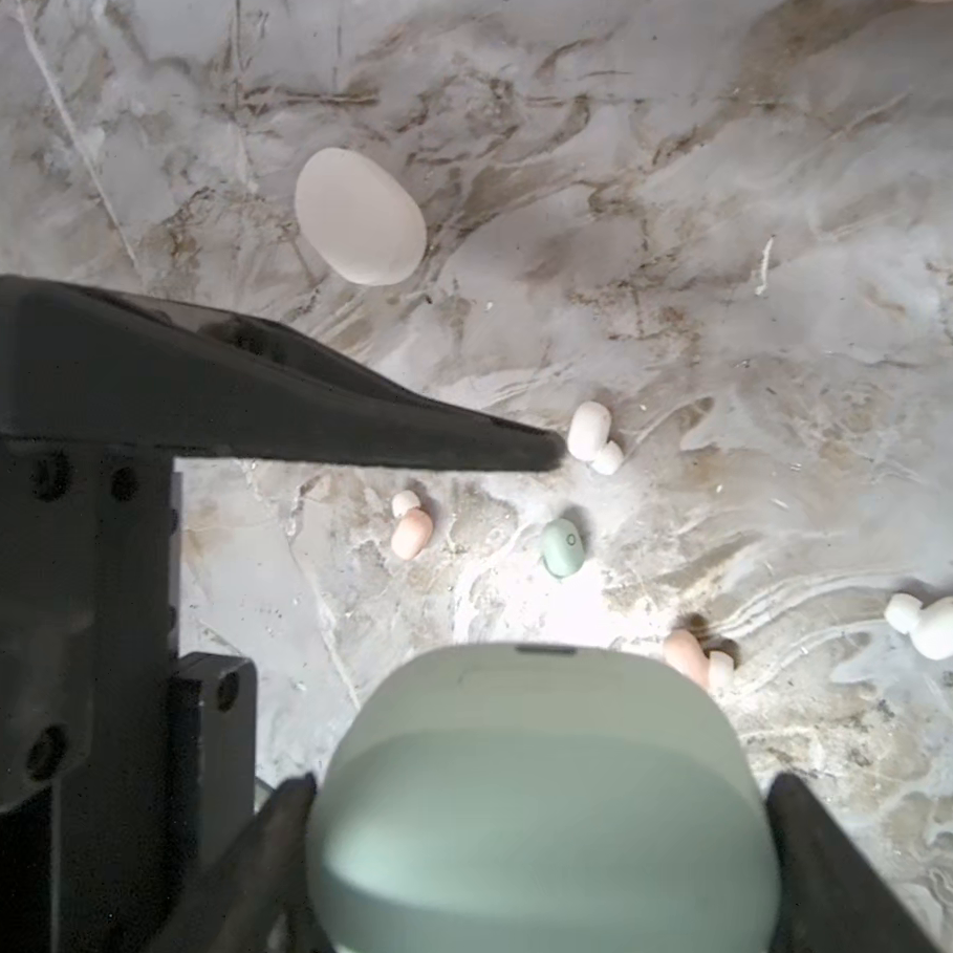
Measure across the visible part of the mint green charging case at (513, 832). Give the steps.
Actual size ≈ 5.5 cm
Opposite edges: (311, 820), (773, 849)
Size in pixels = sqrt((773 - 311)^2 + (849 - 820)^2) = 463 px
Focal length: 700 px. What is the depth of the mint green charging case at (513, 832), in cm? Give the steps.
Distance from the camera = focal length * actual size / size in pixels = 700 * 5.5 / 463 = 8.3 cm
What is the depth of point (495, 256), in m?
0.292
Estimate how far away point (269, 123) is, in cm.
33.3
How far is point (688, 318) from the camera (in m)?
0.262
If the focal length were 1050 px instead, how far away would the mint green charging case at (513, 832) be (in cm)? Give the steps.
Distance from the camera = focal length * actual size / size in pixels = 1050 * 5.5 / 463 = 12.5 cm
